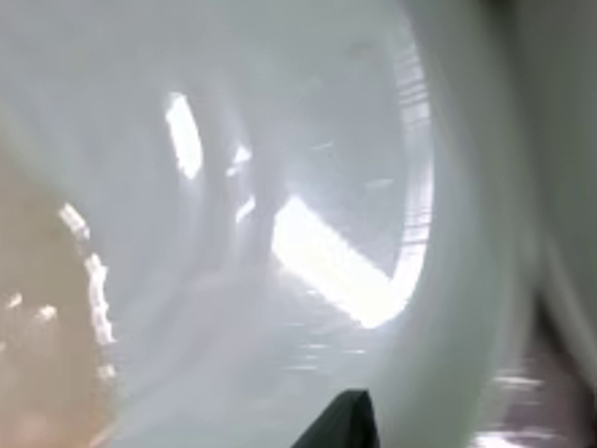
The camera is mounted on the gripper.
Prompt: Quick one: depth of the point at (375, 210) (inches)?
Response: 5.1 inches.

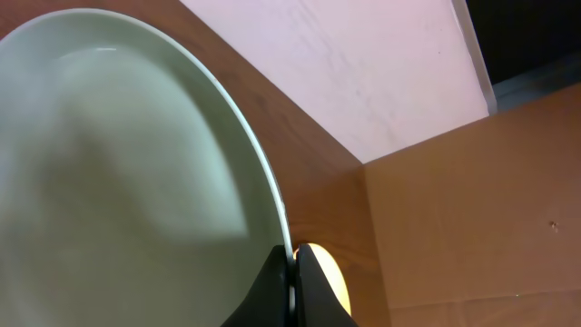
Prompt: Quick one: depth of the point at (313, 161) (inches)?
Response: 26.2 inches.

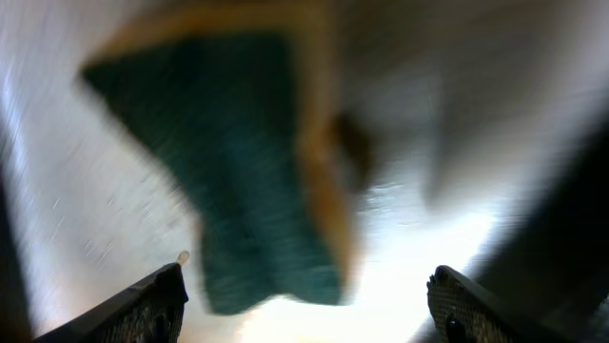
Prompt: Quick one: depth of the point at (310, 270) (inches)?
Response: 4.1 inches.

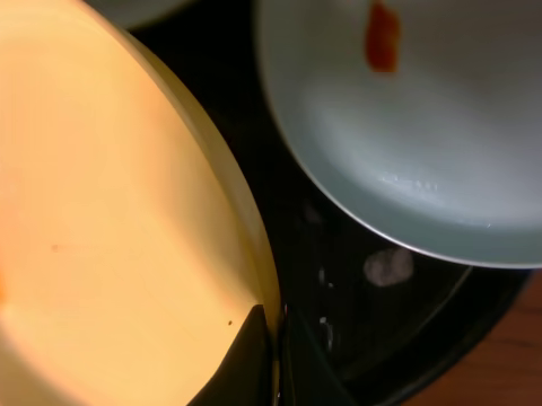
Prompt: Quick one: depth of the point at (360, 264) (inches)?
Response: 7.2 inches.

